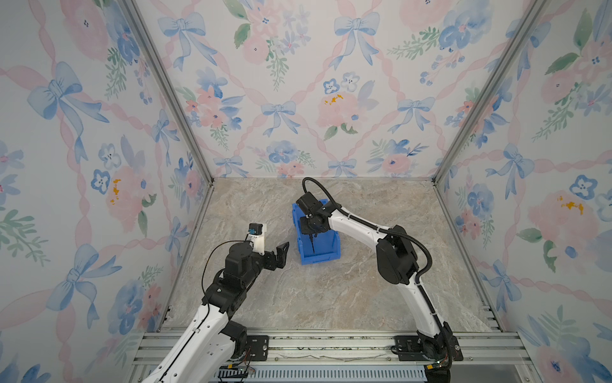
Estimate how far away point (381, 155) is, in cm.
115.0
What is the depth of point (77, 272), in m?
0.544
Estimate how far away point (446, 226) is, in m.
1.051
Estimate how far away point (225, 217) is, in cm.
107.7
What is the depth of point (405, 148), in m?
1.125
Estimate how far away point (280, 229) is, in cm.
104.0
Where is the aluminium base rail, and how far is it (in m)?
(286, 348), 0.769 m
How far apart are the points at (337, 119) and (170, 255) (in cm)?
86.8
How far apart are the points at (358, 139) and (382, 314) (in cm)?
72.4
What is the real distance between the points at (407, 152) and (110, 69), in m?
1.125
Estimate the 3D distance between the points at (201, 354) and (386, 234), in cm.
49.0
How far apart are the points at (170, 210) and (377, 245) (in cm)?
78.8
